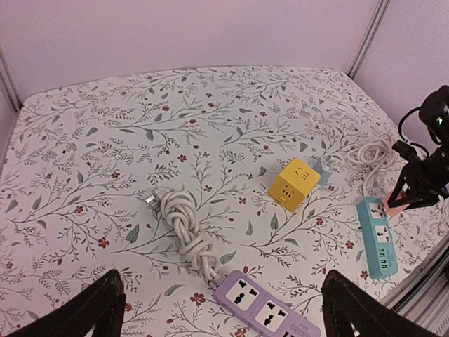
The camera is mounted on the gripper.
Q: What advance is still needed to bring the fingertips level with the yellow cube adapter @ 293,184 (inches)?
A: The yellow cube adapter @ 293,184: 10.2 in.
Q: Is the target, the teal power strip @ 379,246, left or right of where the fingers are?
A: Right for the teal power strip @ 379,246.
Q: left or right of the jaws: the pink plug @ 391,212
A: Going by the photo, right.
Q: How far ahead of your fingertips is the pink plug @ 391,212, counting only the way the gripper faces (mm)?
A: Around 236 mm forward.
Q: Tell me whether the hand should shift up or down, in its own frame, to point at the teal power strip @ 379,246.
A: It's down.
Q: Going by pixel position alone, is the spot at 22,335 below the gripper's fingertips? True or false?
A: True.
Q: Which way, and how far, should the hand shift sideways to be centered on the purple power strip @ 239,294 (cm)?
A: About 2.1 cm right.
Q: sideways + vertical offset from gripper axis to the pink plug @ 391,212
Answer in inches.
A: Move 12.5 in right and 5.9 in down.
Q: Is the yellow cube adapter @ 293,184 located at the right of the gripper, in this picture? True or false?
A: true
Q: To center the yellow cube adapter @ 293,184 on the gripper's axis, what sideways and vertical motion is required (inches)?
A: Shift 4.4 in right and 3.8 in down.
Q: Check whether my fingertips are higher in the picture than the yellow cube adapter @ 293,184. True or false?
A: False.
